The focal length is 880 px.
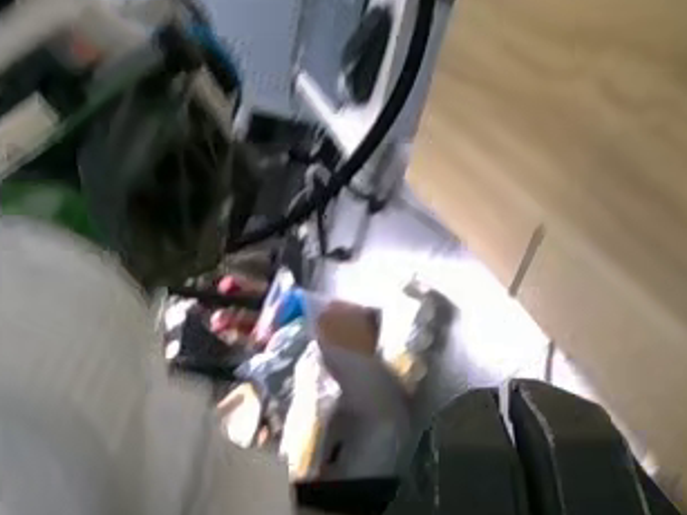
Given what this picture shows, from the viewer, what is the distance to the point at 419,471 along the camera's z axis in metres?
0.077

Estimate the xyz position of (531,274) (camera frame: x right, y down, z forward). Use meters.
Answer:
(0.099, 0.009, 0.455)

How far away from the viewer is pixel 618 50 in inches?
16.11

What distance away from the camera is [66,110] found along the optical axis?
0.209 meters

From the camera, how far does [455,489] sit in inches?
2.77

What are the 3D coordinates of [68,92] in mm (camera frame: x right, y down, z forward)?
(-62, -37, 208)

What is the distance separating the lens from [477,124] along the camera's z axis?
0.562 m

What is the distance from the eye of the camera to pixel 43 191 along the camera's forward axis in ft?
0.701

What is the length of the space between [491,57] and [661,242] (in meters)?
0.246

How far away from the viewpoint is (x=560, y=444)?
72 millimetres

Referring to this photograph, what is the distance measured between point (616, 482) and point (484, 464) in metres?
0.011

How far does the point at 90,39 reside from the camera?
0.209 meters

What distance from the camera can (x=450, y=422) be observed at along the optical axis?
83 mm

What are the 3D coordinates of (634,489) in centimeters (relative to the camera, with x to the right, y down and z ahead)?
(2.3, 1.9, 6.7)
